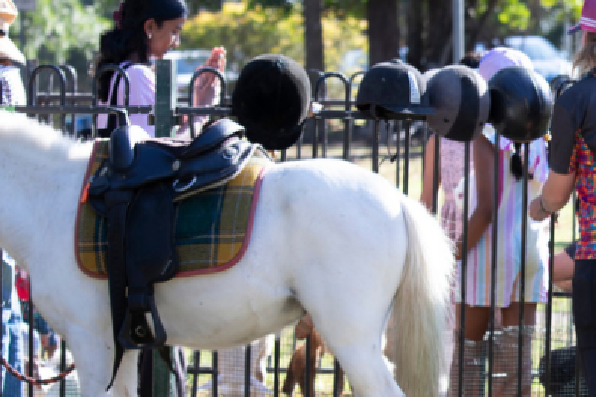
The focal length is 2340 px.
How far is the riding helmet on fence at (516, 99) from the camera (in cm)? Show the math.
Opposite edges: (518, 66), (518, 143)
Real span ≈ 30.2 cm
Span in the image = 143 − 66 = 77 px
Distance from the camera = focal length × real span / span in the image = 2340 × 30.2 / 77 = 917.8 cm
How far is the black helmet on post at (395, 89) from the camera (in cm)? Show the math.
Opposite edges: (355, 99), (428, 99)
Real span ≈ 27.1 cm
Span in the image = 428 − 355 = 73 px
Distance from the camera = focal length × real span / span in the image = 2340 × 27.1 / 73 = 868.7 cm
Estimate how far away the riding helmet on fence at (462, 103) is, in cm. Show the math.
Opposite edges: (458, 64), (458, 141)
Real span ≈ 29.2 cm
Span in the image = 141 − 64 = 77 px
Distance from the camera = focal length × real span / span in the image = 2340 × 29.2 / 77 = 887.4 cm
